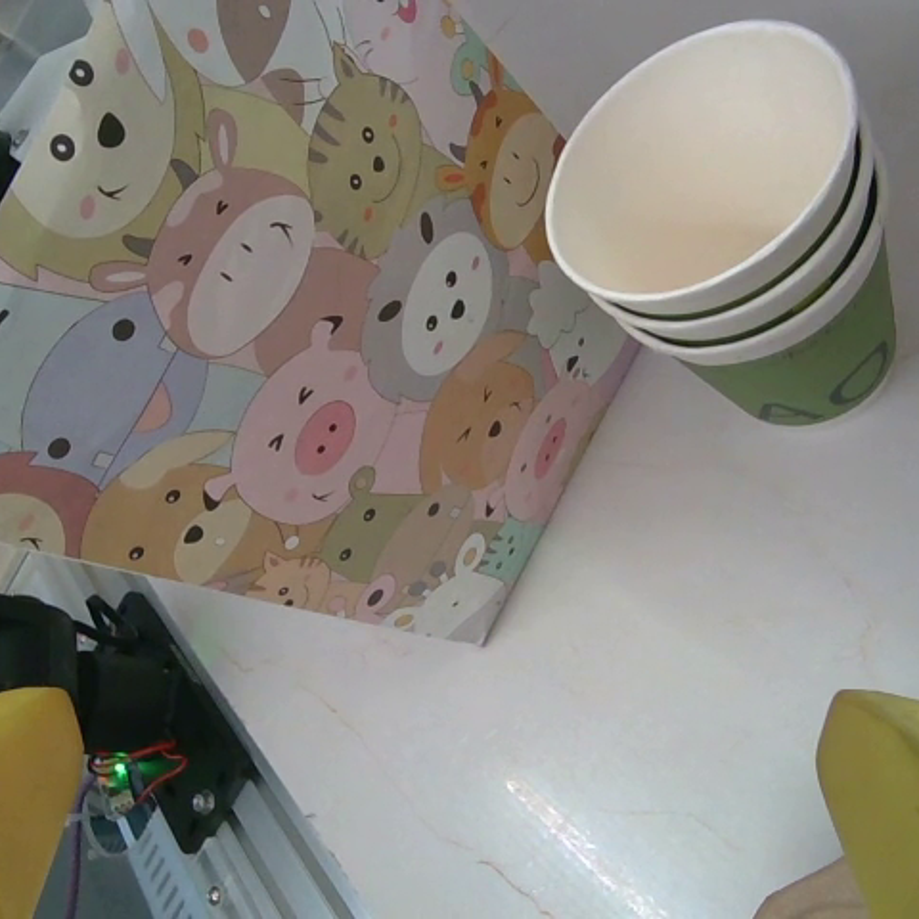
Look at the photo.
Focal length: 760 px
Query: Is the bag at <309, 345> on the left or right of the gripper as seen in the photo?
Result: Left.
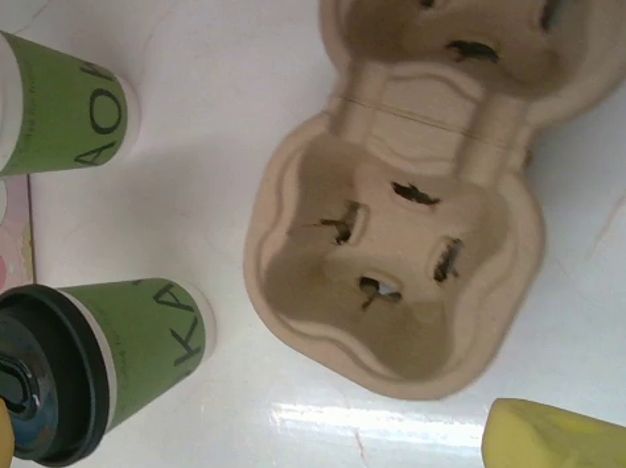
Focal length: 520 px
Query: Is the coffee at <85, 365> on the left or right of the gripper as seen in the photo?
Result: Left.
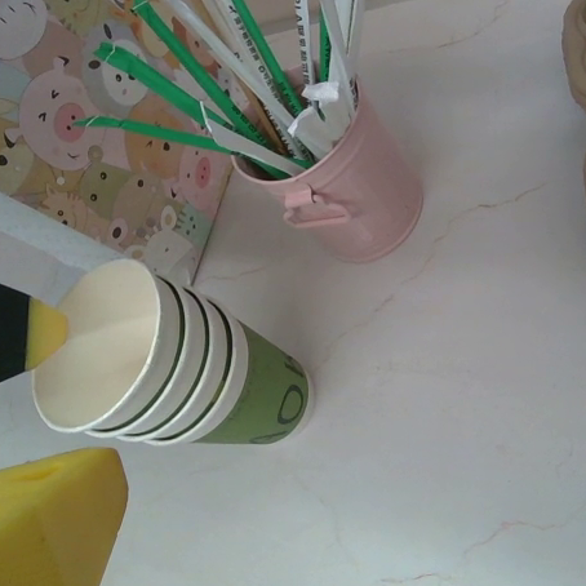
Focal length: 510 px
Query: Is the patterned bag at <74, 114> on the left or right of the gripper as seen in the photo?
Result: Left.
